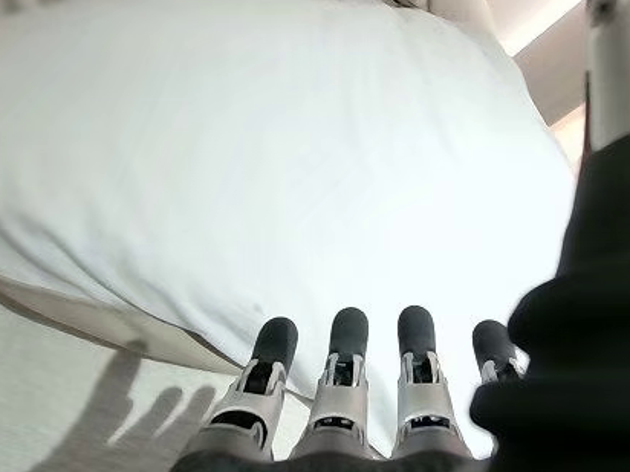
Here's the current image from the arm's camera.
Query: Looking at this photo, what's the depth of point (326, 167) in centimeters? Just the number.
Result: 45.0
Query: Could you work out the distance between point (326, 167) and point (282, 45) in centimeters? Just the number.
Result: 16.6
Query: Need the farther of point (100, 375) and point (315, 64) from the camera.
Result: point (315, 64)
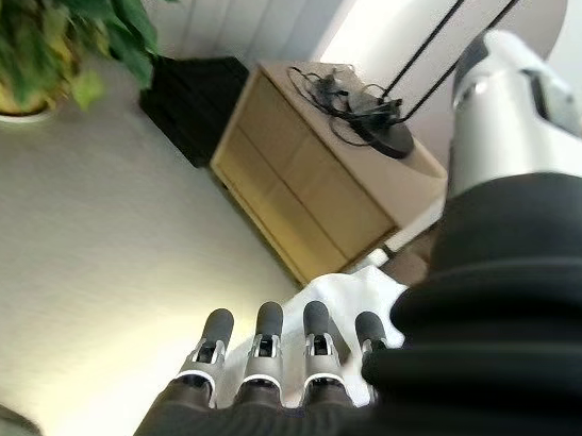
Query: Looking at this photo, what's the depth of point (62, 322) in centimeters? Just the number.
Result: 57.5
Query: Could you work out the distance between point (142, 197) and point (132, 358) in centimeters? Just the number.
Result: 38.0
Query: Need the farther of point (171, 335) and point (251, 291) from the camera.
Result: point (251, 291)
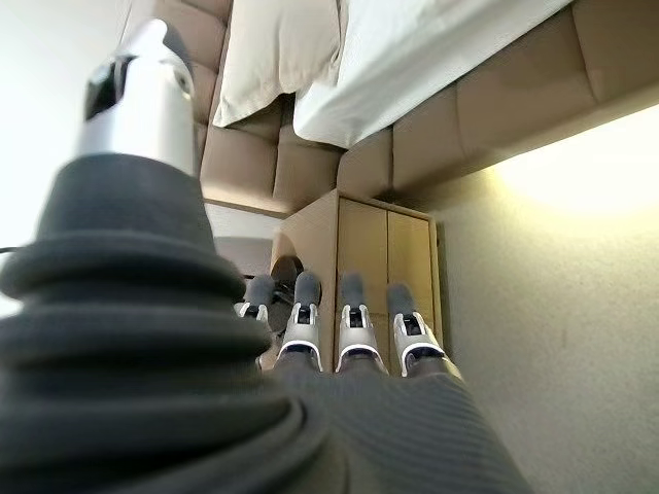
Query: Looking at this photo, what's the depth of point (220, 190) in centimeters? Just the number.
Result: 95.1
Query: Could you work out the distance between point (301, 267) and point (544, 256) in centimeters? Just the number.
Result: 50.8
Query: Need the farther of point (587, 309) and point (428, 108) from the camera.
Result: point (428, 108)
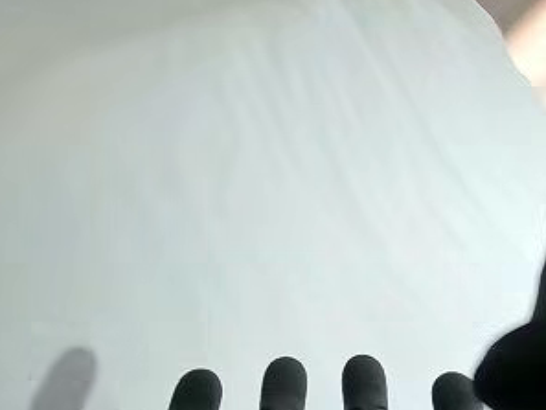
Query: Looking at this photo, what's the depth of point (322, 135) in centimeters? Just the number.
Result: 49.2
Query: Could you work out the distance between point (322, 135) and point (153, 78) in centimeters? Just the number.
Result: 15.0
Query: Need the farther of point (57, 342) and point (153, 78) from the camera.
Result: point (153, 78)
